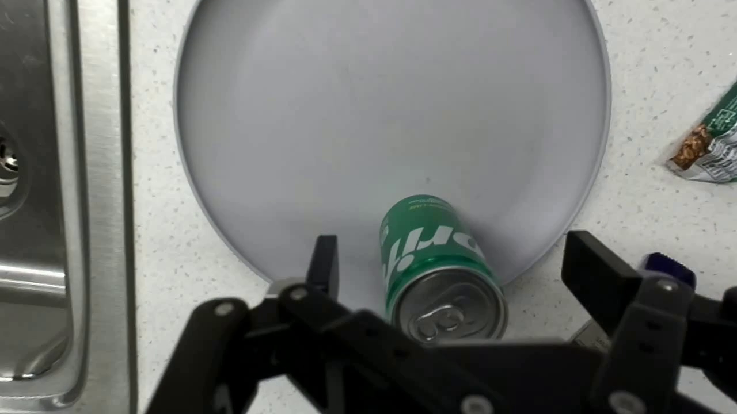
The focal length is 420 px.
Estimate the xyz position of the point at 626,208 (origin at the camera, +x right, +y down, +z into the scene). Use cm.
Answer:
(17.7, 0.1, 29.2)

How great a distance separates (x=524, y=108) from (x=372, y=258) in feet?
0.46

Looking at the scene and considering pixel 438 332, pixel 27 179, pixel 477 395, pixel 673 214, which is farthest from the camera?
pixel 27 179

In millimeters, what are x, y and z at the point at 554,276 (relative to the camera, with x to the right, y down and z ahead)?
(132, 50, 304)

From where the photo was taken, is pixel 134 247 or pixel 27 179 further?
pixel 27 179

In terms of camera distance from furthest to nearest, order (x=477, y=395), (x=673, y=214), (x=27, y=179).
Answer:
(x=27, y=179), (x=673, y=214), (x=477, y=395)

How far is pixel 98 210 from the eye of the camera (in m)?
0.28

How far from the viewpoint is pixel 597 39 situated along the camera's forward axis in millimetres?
261

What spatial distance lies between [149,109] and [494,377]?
26.8 cm

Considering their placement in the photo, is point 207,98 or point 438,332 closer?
point 438,332

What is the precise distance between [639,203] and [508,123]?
0.11 metres

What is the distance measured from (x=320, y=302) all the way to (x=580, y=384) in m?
0.06

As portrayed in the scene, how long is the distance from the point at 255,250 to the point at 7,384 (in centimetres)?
21.7

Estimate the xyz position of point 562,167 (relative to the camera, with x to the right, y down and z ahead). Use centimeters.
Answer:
(12.6, -2.6, 27.8)

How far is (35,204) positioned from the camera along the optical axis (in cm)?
38.9

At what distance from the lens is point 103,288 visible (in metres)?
0.30

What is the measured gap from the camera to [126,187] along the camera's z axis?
0.932 feet

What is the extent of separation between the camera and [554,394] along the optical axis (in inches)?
3.26

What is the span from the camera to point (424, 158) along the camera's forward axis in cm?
27.8

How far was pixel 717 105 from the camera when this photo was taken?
0.28 metres

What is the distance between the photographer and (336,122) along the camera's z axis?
27.1cm

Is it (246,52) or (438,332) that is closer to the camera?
(438,332)

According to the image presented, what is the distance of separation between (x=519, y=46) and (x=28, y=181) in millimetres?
431
